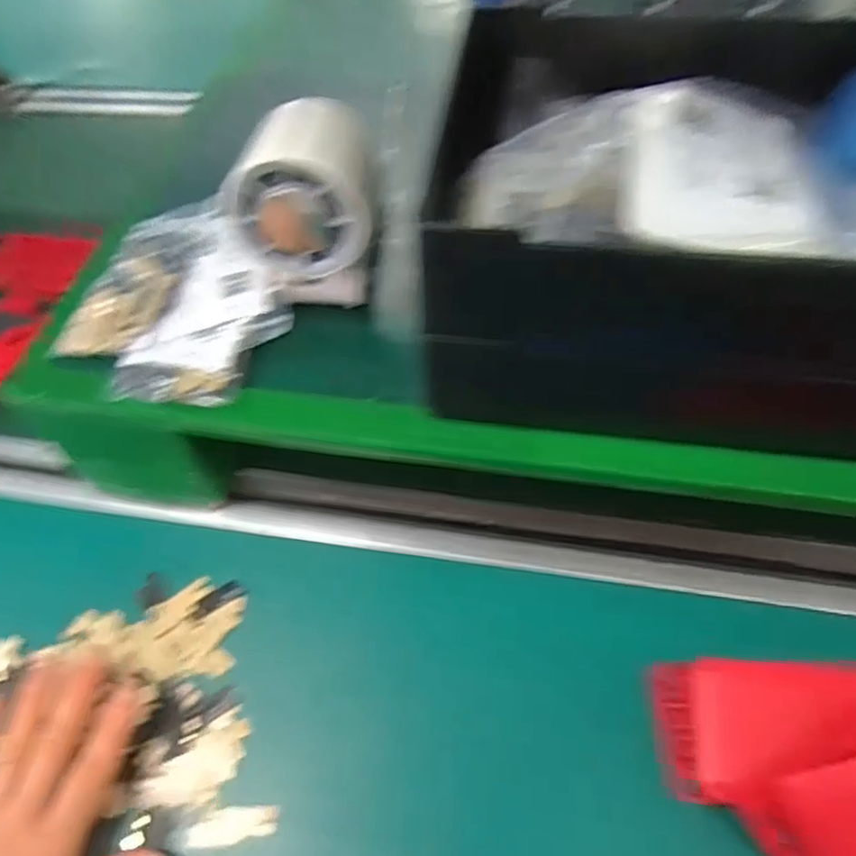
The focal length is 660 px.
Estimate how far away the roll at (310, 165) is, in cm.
31.4
